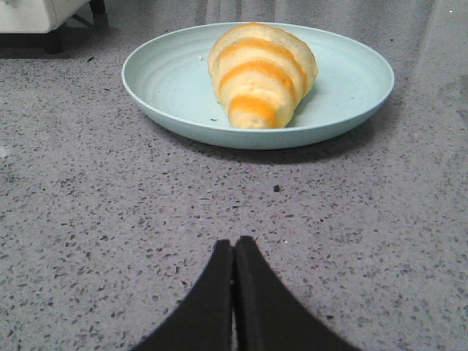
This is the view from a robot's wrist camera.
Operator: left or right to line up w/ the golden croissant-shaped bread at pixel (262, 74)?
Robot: The answer is right.
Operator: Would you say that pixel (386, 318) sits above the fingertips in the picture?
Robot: No.
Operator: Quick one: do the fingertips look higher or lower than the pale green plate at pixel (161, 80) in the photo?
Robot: The fingertips are lower in the photo.
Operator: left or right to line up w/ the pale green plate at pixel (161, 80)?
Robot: The answer is left.
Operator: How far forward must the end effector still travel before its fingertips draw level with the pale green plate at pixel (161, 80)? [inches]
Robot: Looks like 8 in.
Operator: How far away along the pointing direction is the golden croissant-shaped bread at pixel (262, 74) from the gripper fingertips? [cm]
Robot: About 14 cm.
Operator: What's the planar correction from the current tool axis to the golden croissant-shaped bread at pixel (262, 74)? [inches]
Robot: The gripper should go 1 in right and 2 in up.
